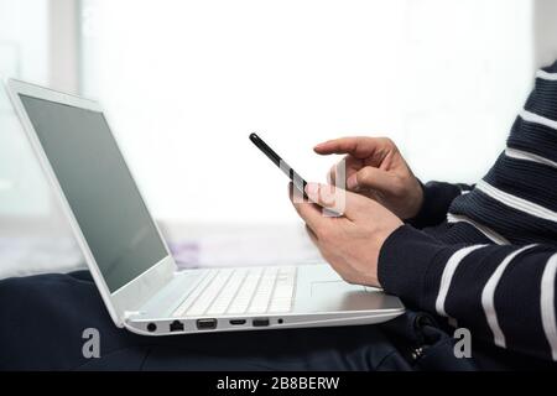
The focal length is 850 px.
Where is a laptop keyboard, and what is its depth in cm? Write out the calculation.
Location: (241, 292)
Edge pixels: (173, 312), (295, 284)
Size in the image = √((295 − 173)² + (312 − 284)²) = 125 px
Physical size ≈ 11.9 cm
Depth = focal length × physical size ÷ size in the image = 850 × 11.9 ÷ 125 = 80.9 cm
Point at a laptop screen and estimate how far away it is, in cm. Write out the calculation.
Location: (97, 188)
Edge pixels: (52, 102), (141, 272)
Size in the image = √((141 − 52)² + (272 − 102)²) = 192 px
Physical size ≈ 18.6 cm
Depth = focal length × physical size ÷ size in the image = 850 × 18.6 ÷ 192 = 82.3 cm
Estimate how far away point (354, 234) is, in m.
0.740
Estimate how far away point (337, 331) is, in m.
0.713
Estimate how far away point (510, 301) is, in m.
0.645
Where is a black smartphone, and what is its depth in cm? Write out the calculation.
Location: (280, 163)
Edge pixels: (250, 134), (306, 197)
Size in the image = √((306 − 250)² + (197 − 134)²) = 84 px
Physical size ≈ 7.5 cm
Depth = focal length × physical size ÷ size in the image = 850 × 7.5 ÷ 84 = 75.9 cm
